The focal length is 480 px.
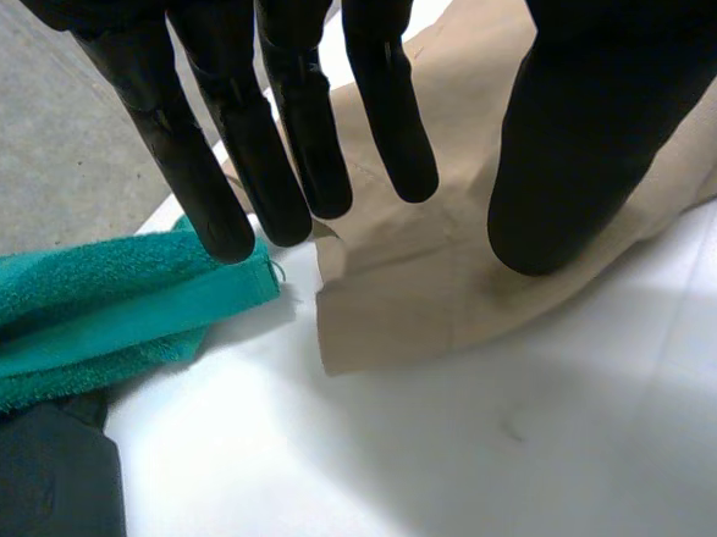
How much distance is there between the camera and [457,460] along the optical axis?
0.11m

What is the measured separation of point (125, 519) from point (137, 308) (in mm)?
83

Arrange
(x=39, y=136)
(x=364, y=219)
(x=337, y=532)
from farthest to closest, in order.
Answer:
1. (x=39, y=136)
2. (x=364, y=219)
3. (x=337, y=532)

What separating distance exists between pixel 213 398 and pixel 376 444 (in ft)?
0.30

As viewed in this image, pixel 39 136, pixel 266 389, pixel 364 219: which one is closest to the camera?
pixel 266 389

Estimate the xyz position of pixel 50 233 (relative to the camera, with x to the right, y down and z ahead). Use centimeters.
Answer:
(-31.7, -3.6, 49.5)

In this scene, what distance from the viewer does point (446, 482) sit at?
0.11 metres

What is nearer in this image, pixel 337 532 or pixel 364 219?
pixel 337 532

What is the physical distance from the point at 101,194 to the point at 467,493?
0.53 m

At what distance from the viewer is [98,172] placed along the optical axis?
51.6cm

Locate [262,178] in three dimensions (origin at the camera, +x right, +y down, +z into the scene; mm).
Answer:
(-26, -24, 130)

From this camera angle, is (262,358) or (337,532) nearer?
(337,532)

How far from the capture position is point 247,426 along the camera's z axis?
0.556 ft

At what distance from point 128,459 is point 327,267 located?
0.383ft

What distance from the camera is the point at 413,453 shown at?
12.1 cm

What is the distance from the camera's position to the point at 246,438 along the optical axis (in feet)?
0.54

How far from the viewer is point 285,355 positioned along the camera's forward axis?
183 mm

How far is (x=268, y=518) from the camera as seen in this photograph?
0.449 ft

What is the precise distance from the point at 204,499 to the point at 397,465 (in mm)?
76

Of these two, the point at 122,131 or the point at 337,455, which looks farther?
the point at 122,131

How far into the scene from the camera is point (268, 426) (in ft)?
0.53

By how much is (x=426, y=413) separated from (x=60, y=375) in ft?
0.60

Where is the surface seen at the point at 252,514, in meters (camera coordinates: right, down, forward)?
(-0.031, 0.073, 0.142)
